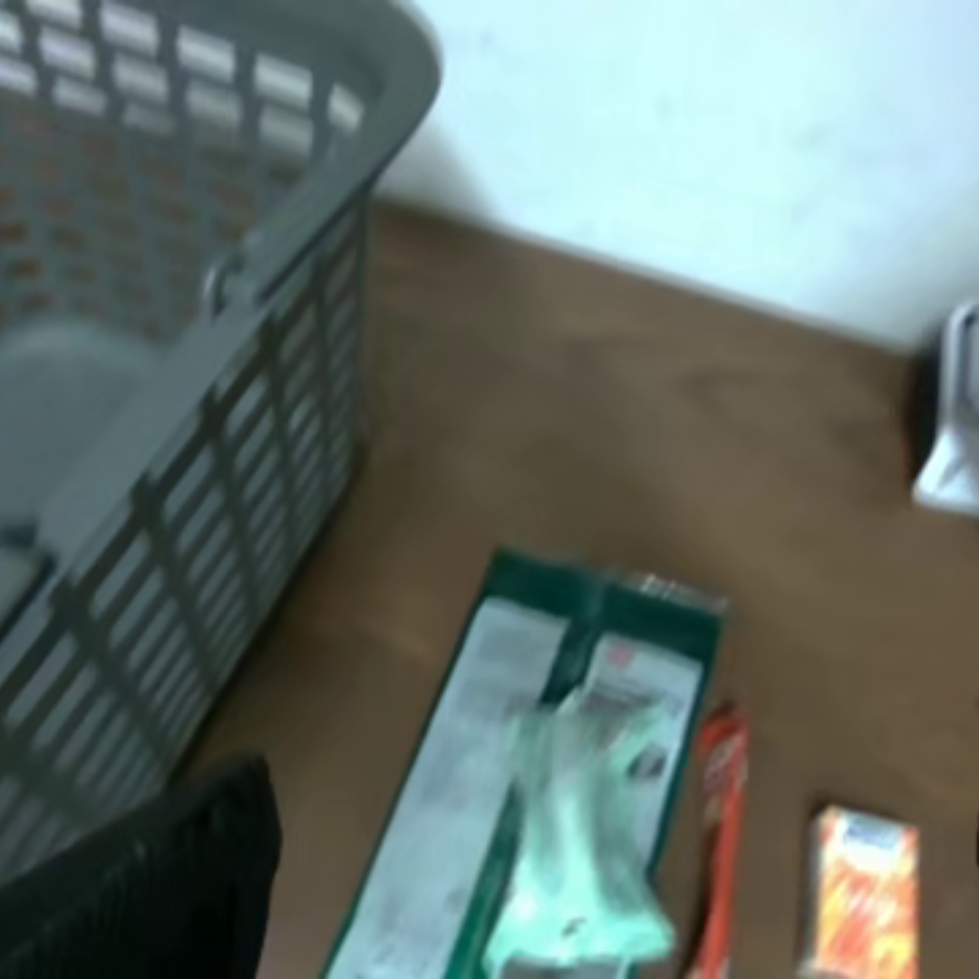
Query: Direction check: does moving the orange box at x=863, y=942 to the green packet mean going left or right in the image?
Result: Left
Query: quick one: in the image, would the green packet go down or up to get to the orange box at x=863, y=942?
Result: Down
